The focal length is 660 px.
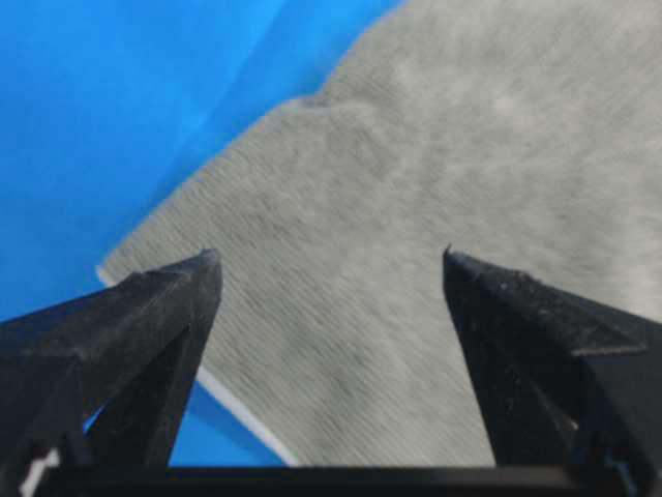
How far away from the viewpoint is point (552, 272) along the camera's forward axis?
22.2cm

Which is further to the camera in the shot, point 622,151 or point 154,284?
point 622,151

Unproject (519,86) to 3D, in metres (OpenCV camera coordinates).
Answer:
(0.075, -0.059, 0.244)

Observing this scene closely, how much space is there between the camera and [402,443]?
0.675 feet

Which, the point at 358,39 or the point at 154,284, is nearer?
the point at 154,284

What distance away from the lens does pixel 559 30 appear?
0.822ft

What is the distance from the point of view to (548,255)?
0.22 meters

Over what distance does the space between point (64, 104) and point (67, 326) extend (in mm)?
182

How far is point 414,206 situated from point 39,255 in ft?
0.43

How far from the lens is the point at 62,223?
0.769 ft

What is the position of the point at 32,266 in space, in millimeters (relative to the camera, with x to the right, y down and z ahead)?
(-100, 8, 229)

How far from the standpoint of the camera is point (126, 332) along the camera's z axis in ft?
0.31

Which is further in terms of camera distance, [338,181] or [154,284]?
[338,181]

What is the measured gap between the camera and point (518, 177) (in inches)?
9.14

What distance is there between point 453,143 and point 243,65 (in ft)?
0.28

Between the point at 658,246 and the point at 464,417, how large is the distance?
90mm

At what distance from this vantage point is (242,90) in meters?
0.25

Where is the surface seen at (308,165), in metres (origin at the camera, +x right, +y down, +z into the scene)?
(-0.004, -0.028, 0.230)

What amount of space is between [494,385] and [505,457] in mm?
13

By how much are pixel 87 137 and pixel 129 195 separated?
0.097 feet

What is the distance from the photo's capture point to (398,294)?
8.63 inches
